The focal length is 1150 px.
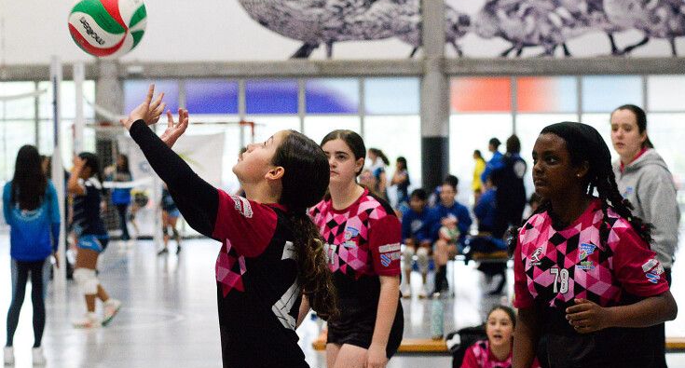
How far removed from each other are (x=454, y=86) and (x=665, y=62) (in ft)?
15.2

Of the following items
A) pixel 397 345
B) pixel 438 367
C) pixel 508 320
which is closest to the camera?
pixel 397 345

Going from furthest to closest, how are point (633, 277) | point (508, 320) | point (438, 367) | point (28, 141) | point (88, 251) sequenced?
1. point (28, 141)
2. point (88, 251)
3. point (438, 367)
4. point (508, 320)
5. point (633, 277)

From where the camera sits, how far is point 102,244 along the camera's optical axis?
11.5 m

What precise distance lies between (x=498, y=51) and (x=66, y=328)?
52.4ft

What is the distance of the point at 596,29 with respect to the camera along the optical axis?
83.4ft

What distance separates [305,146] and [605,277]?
1.03 m

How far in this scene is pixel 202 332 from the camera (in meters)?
11.0

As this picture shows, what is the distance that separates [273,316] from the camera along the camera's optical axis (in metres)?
3.20

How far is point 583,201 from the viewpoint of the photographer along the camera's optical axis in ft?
11.9

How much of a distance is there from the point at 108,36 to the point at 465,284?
976cm

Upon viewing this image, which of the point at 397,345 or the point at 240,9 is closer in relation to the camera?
the point at 397,345

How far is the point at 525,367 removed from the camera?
148 inches

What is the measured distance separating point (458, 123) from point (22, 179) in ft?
57.2

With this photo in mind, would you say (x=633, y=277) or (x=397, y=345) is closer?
(x=633, y=277)

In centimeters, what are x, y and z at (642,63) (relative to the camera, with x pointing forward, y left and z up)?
(2534, -658, 264)

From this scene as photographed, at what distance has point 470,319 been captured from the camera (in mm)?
11807

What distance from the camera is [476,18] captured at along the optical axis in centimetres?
2537

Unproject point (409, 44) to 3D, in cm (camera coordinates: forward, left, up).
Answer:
(2544, -148, 309)

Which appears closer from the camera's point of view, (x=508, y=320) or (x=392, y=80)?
(x=508, y=320)

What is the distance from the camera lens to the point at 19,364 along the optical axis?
919 centimetres

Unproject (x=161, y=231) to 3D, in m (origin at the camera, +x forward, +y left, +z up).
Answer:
(23.48, 3.70, -0.97)

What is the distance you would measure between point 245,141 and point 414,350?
18034mm
